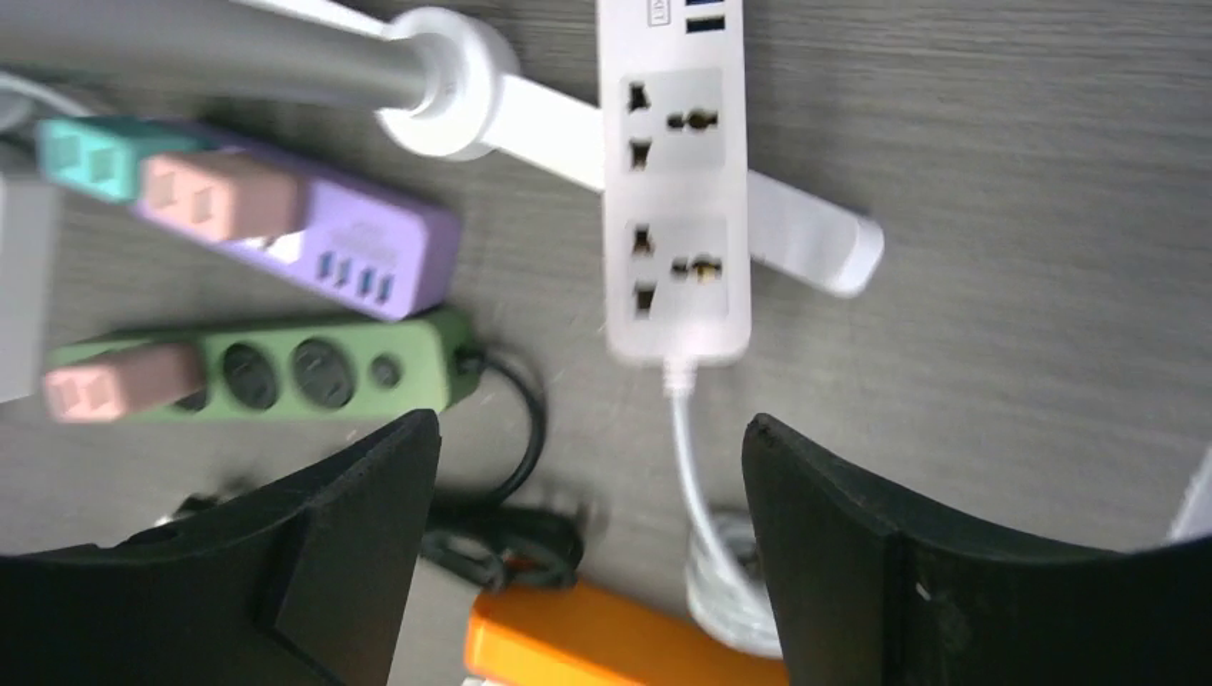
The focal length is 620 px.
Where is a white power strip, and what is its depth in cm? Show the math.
Pixel: (671, 43)
Endpoints: (604, 183), (746, 179)
Size in the image = √((746 − 604)² + (183 − 179)²) = 142 px
Real size ≈ 4.7 cm
Distance from the camera = focal length × real size ÷ size in the image = 620 × 4.7 ÷ 142 = 20.5 cm
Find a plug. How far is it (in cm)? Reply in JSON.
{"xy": [95, 149], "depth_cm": 23.9}
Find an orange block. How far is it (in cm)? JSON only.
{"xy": [578, 636], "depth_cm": 28.8}
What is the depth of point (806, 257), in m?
0.23
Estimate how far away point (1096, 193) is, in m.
0.22
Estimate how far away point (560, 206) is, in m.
0.27
